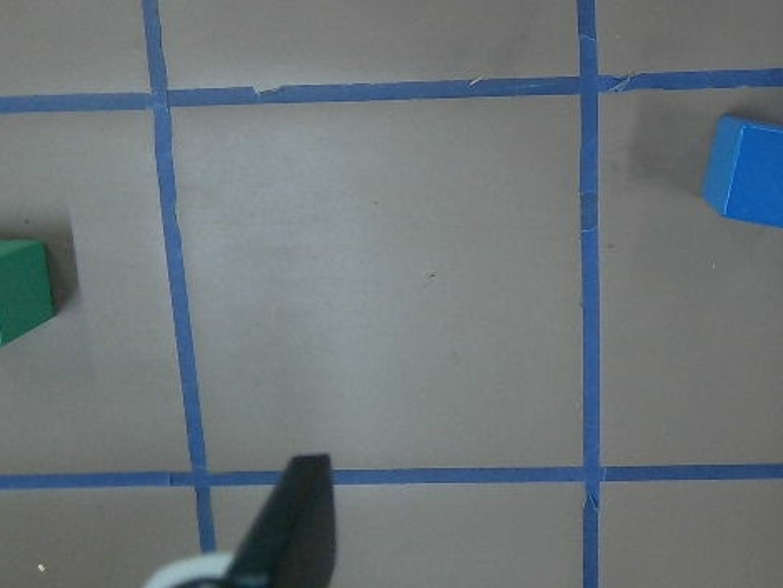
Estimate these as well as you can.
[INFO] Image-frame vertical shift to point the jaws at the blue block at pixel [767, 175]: Up
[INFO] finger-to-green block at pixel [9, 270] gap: 39.6 cm
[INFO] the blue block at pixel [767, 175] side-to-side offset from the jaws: 11.9 cm right
